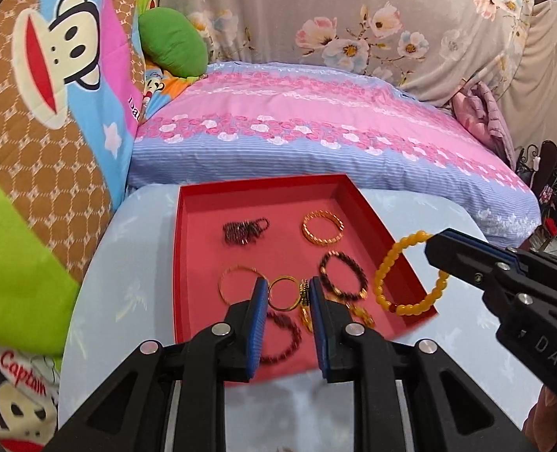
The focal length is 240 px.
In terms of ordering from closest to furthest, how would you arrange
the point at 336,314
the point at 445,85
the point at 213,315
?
the point at 336,314 → the point at 213,315 → the point at 445,85

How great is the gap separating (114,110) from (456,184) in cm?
71.1

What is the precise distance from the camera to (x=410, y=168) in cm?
43.1

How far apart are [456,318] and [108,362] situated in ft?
1.35

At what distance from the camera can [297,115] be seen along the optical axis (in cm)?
52.7

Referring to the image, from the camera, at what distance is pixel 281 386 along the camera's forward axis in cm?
18.6

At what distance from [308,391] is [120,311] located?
21.3cm

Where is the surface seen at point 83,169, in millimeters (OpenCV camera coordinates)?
(-260, -72, 237)

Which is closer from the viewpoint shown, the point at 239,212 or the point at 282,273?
the point at 282,273

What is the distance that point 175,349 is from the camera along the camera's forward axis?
73 millimetres

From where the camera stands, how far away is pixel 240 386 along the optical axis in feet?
0.60

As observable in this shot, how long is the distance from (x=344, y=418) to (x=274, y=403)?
68mm

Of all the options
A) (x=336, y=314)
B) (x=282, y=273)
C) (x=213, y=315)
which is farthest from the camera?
(x=282, y=273)

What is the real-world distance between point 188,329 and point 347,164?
1.206 feet

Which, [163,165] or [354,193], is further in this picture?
[163,165]

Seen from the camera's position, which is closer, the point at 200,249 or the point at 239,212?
the point at 200,249

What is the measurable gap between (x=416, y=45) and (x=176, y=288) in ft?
4.29

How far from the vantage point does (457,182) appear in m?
0.44

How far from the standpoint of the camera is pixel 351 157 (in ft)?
1.38

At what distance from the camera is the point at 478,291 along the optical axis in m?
0.26

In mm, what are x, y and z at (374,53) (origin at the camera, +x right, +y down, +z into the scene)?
(447, -812, 854)

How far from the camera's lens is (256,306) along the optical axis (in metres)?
0.10

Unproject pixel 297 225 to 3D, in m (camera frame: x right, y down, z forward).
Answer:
(0.026, 0.000, 0.330)
